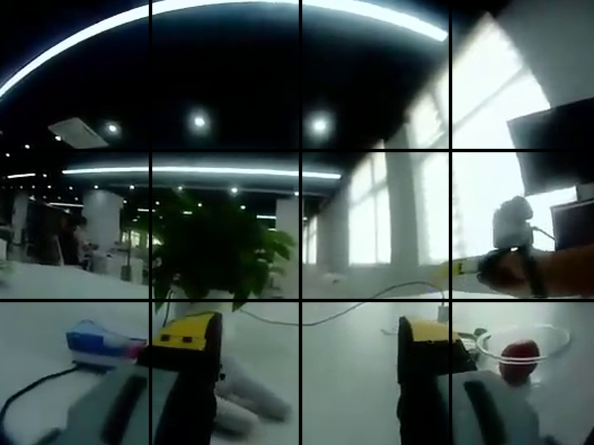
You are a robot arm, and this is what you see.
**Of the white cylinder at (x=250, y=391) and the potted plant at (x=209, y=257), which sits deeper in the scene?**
the potted plant

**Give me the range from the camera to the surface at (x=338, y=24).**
169 cm

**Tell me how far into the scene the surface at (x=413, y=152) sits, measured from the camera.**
235 cm

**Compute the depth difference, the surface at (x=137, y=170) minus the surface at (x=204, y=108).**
103 cm

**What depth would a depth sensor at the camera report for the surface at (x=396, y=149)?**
275 cm

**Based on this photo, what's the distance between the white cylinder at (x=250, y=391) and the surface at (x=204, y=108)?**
338 cm

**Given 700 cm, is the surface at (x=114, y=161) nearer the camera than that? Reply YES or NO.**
YES

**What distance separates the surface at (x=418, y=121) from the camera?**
223 cm

